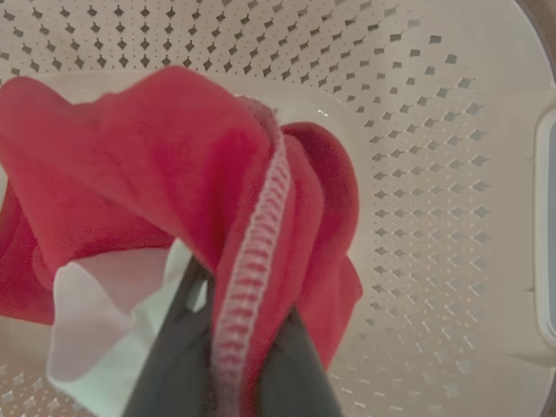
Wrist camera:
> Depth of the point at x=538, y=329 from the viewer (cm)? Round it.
18 centimetres
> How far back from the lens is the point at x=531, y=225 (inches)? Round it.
7 inches
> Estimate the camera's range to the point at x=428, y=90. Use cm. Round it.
21 centimetres
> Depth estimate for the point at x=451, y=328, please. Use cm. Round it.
21 centimetres
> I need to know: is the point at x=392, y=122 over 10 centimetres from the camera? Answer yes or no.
yes
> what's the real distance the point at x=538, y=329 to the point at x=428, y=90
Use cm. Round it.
11 centimetres
